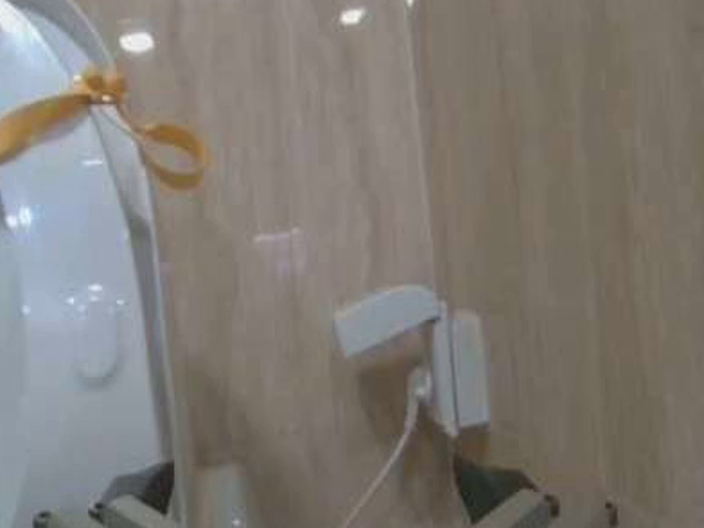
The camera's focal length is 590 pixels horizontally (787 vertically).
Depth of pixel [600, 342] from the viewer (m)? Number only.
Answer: 0.418
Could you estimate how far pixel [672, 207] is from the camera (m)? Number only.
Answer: 0.337
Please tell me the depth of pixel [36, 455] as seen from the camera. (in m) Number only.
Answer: 0.343
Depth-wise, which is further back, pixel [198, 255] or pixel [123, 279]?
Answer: pixel [198, 255]
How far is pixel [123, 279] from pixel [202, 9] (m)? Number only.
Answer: 0.424
